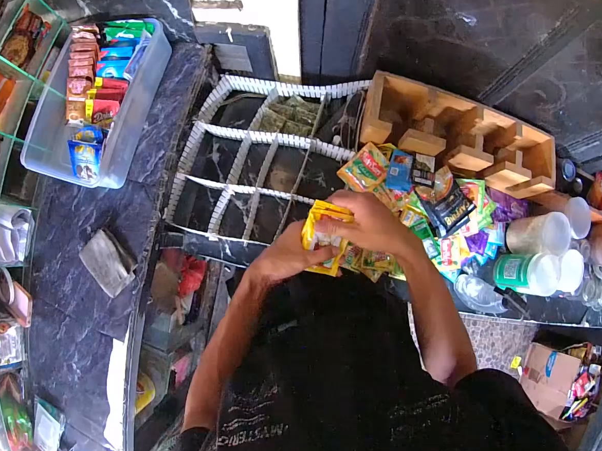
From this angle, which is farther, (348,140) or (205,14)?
(348,140)

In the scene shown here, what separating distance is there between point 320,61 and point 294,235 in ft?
1.217

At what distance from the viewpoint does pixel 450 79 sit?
608 millimetres

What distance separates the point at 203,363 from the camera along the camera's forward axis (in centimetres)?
40.9

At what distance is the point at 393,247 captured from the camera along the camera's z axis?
428 millimetres

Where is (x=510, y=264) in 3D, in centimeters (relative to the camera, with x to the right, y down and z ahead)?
(48.6, 9.7, 61.2)

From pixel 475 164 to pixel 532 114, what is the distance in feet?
0.728

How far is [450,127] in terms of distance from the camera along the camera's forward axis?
2.236 ft

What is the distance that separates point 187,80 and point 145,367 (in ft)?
3.243

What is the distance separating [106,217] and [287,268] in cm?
36.0

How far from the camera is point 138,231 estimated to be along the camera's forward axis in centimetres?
50.6

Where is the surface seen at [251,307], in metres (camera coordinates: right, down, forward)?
(-0.073, 0.120, 0.451)

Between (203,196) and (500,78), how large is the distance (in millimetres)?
667

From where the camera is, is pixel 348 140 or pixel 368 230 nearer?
pixel 368 230

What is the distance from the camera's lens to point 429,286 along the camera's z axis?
40.5cm

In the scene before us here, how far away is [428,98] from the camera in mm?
558

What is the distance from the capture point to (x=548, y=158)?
0.552m

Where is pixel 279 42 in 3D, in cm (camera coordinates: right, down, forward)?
(-3.8, -33.8, 51.4)

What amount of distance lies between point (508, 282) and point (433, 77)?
0.497m

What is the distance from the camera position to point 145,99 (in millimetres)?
488
